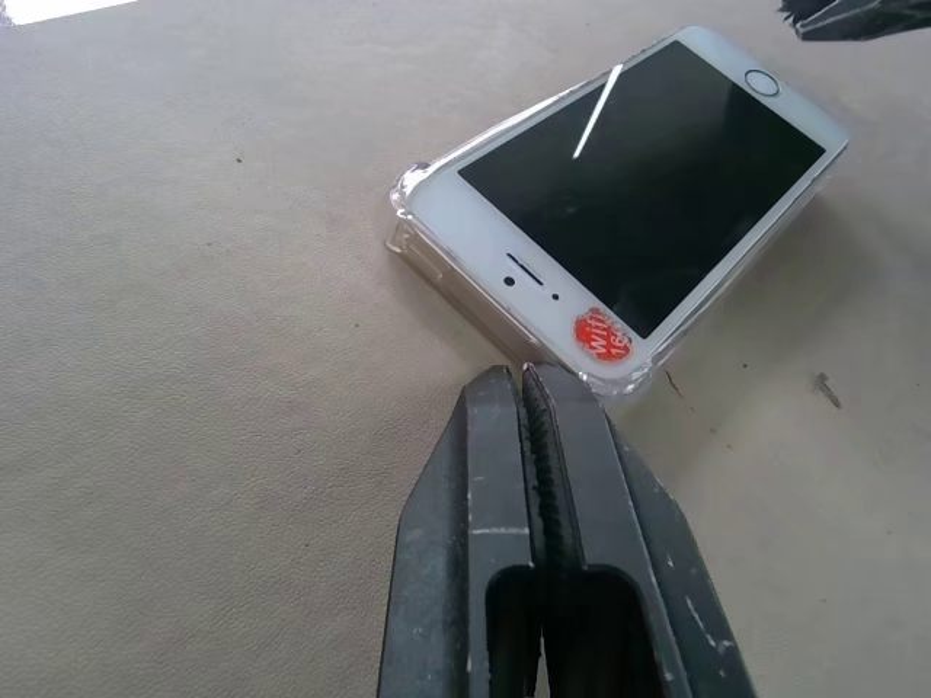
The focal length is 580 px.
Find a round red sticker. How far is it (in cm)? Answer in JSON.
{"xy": [602, 336], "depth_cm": 11.0}
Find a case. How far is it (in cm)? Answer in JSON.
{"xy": [640, 381], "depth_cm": 10.9}
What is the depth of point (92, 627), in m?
0.076
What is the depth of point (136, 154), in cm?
11.3
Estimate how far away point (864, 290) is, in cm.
15.2
